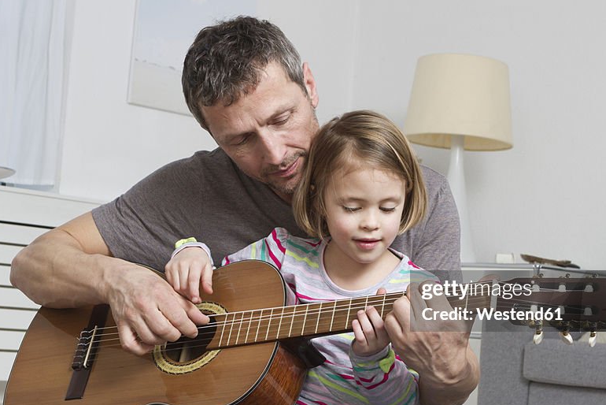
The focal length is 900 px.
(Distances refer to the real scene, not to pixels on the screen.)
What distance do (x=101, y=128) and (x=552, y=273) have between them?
119 inches

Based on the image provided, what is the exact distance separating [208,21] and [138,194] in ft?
8.78

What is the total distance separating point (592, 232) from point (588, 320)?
2851 millimetres

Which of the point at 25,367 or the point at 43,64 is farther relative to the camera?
the point at 43,64

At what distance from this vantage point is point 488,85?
3.72 m

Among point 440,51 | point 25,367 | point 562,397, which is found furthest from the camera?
point 440,51

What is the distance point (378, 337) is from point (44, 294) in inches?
26.9

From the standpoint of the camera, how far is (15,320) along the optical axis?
137 inches

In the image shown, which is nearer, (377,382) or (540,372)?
(377,382)

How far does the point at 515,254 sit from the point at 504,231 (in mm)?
137

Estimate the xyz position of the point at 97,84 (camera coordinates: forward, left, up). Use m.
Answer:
(3.92, 0.88, 0.50)

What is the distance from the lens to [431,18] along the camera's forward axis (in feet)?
14.5

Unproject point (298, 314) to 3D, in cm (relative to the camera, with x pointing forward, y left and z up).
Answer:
(126, 1, -16)

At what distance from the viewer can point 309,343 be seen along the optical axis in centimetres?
127

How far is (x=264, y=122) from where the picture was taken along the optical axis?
150 centimetres

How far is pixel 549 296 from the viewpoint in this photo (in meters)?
1.01

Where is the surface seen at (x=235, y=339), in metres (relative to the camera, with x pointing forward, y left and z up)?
(1.31, 0.10, -0.20)

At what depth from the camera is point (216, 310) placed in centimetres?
138

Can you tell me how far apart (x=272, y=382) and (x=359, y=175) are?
323 millimetres

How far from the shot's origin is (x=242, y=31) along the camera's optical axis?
1552 millimetres

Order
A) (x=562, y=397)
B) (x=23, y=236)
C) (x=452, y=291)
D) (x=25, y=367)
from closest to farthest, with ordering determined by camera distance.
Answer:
(x=452, y=291)
(x=25, y=367)
(x=562, y=397)
(x=23, y=236)

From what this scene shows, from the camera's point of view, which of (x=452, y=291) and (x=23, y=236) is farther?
(x=23, y=236)

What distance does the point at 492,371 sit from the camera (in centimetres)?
302
